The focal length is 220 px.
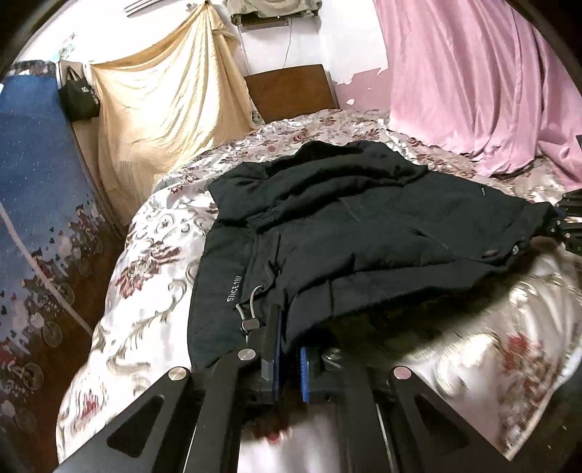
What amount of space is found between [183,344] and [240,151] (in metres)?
0.907

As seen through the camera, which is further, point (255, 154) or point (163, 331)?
point (255, 154)

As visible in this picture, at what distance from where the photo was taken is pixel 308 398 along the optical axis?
6.2 centimetres

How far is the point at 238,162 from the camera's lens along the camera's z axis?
2.699 feet

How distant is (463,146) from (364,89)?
3.630 feet

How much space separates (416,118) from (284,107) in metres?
1.184

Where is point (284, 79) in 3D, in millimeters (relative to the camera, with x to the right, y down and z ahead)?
(-28, -1441, 1453)

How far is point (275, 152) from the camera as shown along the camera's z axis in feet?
2.774

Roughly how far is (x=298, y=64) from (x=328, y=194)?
6.433 ft

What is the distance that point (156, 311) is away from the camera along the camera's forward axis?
0.812 ft

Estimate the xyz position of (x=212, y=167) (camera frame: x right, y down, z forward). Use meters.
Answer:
(-0.309, -0.352, 0.839)

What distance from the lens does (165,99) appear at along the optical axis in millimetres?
1084

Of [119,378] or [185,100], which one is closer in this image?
[119,378]

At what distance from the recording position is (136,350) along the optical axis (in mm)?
197

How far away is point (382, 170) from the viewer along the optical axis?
248 millimetres

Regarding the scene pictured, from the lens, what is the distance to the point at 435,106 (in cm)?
64.7

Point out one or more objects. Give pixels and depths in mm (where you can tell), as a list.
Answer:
- large dark padded jacket (364, 233)
- blue patterned rug (36, 218)
- grey drawstring toggle (249, 324)
- cream cloth (164, 102): 1083 mm
- brown headboard (291, 91): 1520 mm
- pink curtain (473, 84)

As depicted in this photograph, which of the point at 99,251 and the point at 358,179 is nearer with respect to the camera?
the point at 358,179
